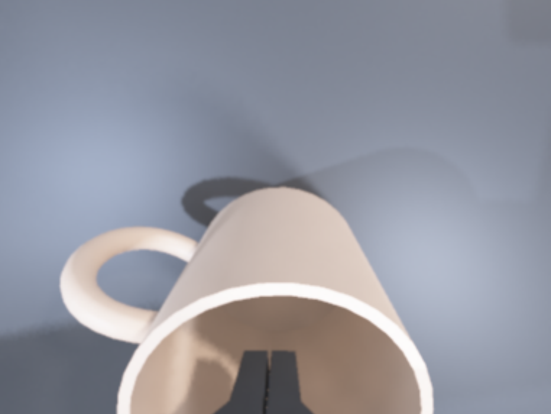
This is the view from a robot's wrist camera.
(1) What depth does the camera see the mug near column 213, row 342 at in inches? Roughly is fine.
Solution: 7 in.
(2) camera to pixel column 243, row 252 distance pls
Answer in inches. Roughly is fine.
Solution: 4 in.
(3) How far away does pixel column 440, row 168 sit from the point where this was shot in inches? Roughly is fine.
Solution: 7 in.
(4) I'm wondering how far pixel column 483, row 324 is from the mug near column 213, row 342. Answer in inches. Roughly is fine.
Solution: 6 in.
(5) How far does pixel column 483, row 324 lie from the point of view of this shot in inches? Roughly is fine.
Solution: 8 in.
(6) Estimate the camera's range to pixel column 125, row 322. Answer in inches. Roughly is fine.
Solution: 4 in.
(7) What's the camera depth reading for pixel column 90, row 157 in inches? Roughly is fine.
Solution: 7 in.
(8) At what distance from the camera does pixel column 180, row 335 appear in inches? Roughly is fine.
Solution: 6 in.
